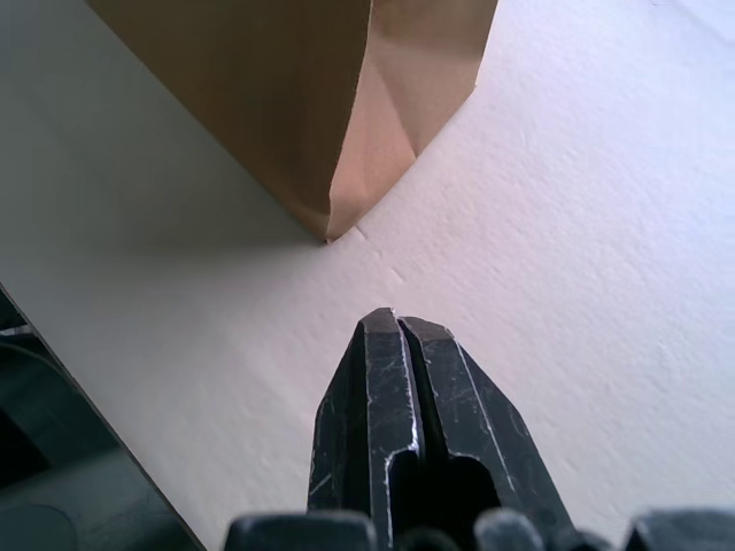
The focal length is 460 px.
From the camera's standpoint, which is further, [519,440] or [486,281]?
[486,281]

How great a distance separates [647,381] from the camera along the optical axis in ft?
0.51

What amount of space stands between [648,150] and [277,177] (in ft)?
0.52

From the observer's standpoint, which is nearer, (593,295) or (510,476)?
(510,476)

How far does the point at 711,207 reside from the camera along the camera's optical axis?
18.4cm

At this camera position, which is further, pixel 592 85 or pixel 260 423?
pixel 592 85

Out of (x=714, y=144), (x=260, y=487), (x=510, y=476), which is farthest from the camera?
(x=714, y=144)

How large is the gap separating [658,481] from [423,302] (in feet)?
0.31

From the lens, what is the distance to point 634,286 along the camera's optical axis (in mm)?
168

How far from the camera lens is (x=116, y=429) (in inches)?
5.40

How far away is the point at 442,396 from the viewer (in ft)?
0.22

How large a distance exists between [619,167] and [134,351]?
199 mm

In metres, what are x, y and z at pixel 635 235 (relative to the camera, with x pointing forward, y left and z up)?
(0.176, -0.108, 0.015)

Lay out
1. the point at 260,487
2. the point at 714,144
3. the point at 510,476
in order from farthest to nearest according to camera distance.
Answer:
1. the point at 714,144
2. the point at 260,487
3. the point at 510,476

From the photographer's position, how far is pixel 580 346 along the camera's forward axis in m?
0.16

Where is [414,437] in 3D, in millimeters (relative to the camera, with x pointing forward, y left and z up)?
(61, -7, -22)

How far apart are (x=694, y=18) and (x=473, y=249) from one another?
176mm

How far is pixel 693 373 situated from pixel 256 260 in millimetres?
157

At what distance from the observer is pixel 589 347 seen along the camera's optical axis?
0.16m

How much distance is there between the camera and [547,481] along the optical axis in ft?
0.19

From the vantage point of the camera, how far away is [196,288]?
152mm

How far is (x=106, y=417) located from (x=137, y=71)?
13.4 centimetres

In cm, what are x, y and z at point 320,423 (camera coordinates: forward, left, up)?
(6.6, 0.6, -2.2)
